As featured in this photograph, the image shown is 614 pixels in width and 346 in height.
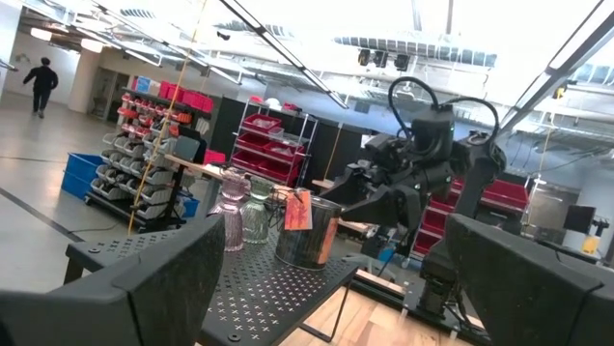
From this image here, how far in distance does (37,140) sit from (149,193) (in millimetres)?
2668

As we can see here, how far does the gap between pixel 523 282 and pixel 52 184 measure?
4.270m

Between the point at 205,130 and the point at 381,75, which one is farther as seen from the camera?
the point at 381,75

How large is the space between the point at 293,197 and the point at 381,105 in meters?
4.624

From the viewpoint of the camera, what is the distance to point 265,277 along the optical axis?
35.5 centimetres

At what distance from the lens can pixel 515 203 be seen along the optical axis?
3.572 m

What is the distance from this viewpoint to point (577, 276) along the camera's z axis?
6.2 centimetres

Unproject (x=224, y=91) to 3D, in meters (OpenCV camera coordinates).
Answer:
(-1.331, -1.315, 5.063)

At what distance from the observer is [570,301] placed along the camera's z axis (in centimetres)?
6.1

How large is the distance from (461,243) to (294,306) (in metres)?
0.248

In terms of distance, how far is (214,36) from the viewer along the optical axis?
15.661ft

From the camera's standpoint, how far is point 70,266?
0.936 ft

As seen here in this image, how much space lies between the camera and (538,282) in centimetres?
6.8

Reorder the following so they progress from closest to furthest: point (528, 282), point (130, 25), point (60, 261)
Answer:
point (528, 282) → point (60, 261) → point (130, 25)

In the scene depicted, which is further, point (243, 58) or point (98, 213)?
point (243, 58)

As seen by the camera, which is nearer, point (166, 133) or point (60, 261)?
point (60, 261)

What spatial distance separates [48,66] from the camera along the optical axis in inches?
184.63

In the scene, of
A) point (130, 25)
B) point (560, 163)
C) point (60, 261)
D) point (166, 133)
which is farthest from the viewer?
point (130, 25)

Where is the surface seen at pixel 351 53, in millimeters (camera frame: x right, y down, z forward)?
(624, -1660, 4354)

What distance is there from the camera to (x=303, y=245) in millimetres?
415

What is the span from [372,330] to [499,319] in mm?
577

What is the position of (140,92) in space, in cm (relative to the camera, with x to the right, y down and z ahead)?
(-150.3, -72.7, 282.7)

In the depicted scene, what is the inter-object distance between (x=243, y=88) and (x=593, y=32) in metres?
4.252
